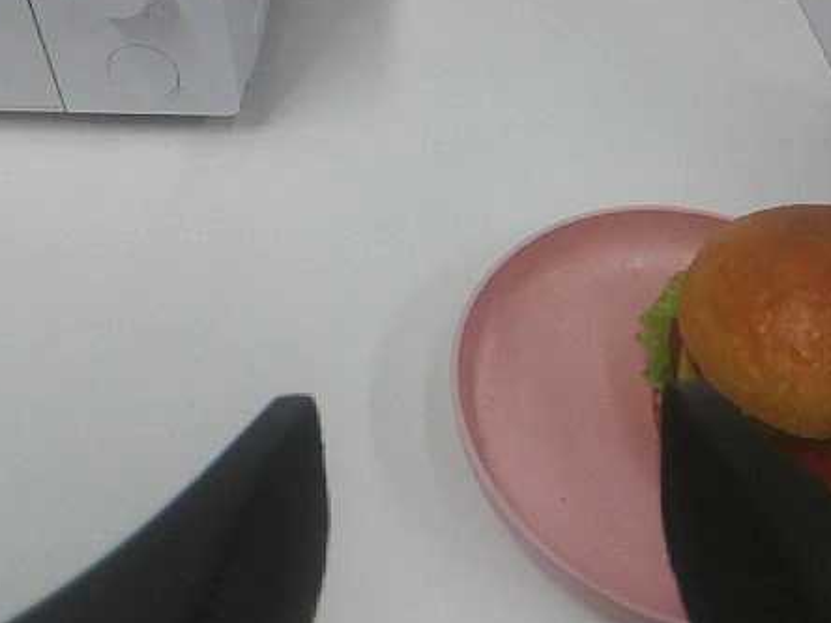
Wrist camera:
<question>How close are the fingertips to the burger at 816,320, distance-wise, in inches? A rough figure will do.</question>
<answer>10 in</answer>
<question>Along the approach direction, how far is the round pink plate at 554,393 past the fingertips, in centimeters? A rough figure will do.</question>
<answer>26 cm</answer>
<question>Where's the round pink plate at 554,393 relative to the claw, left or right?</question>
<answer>right</answer>
